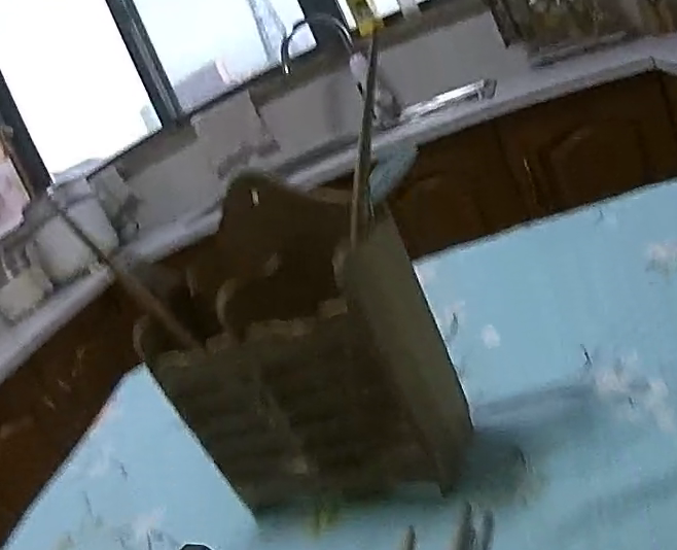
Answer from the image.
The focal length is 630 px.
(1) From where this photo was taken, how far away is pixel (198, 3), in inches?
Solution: About 80.6 inches.
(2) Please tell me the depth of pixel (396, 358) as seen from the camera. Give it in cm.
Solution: It's roughly 29.9 centimeters from the lens.
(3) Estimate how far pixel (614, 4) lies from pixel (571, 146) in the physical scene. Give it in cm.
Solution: Just about 58.4 centimeters.
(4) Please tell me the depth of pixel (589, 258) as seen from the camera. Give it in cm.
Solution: About 49.0 centimeters.
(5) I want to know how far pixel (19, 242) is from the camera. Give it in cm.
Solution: 189.4 centimeters from the camera.
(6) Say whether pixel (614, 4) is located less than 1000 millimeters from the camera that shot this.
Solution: no
